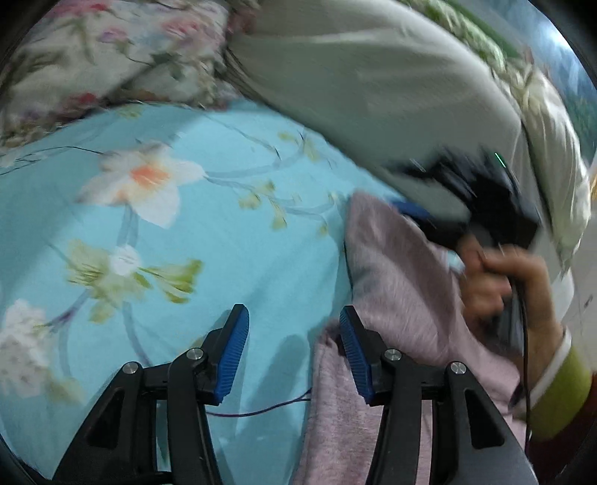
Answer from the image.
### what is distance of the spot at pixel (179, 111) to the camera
0.238 meters

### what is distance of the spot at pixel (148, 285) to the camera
0.107 meters

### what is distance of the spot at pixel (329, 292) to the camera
0.172 meters

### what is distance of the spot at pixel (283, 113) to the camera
0.341 meters

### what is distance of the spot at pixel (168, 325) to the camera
0.101 meters

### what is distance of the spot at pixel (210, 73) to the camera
0.265 meters

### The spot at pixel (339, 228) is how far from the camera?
0.226 meters

